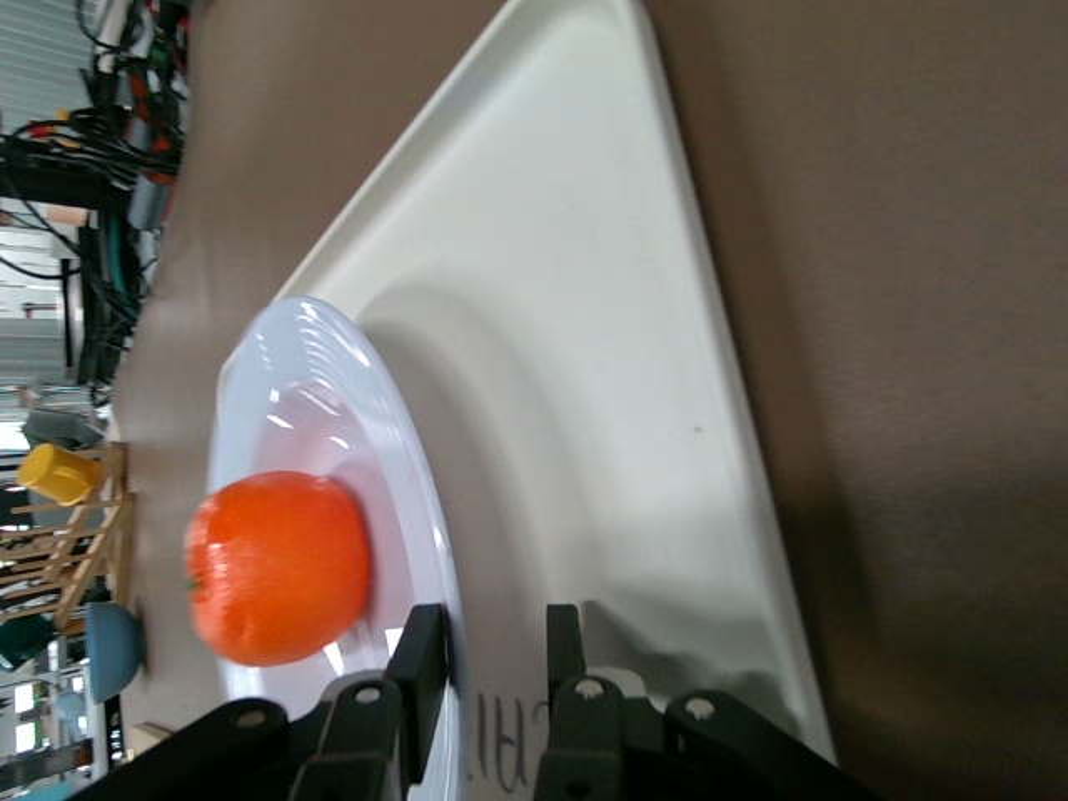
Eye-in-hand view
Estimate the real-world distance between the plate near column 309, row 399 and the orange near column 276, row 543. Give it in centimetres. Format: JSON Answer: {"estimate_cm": 5.8}
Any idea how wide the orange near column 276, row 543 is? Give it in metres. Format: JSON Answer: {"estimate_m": 0.064}
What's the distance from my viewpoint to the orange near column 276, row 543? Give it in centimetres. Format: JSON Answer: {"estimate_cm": 22.3}
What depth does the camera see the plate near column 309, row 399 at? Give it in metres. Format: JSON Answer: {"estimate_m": 0.252}
